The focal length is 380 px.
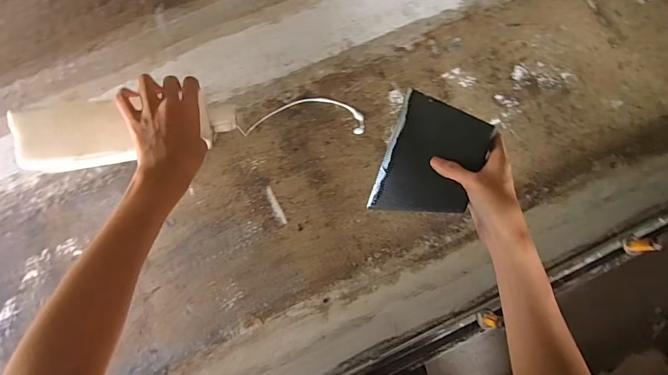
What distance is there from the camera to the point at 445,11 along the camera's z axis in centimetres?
60.6

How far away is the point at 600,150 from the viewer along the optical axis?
0.549 meters

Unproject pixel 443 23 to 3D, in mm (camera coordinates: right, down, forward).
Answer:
(173, -259, 602)

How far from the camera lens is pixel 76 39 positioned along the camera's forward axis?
0.599 m

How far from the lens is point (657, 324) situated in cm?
124.5

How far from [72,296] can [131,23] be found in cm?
48.0

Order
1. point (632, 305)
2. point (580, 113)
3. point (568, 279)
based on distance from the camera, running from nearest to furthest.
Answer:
point (568, 279), point (580, 113), point (632, 305)

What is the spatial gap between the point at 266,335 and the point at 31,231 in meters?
0.359

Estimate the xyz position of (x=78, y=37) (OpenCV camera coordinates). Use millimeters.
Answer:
(-400, -235, 600)

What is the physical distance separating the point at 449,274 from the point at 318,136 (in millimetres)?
265

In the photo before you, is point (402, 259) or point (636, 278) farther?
point (636, 278)

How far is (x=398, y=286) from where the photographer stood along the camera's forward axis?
1.681 ft

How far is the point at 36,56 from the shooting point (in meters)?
0.597

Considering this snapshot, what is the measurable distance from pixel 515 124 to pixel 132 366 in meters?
0.623

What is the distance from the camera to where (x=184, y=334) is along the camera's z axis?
0.501 m

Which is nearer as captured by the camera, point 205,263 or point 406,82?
point 205,263

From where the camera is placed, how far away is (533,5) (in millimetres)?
607

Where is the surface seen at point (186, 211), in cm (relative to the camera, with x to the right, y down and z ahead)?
(-20.8, 3.4, 53.9)

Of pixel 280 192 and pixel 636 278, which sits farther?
pixel 636 278

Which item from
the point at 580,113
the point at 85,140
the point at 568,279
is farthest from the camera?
the point at 580,113

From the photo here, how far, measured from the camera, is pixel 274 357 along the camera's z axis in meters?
0.495

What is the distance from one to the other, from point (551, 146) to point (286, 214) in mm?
394

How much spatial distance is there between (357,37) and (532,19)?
277 millimetres
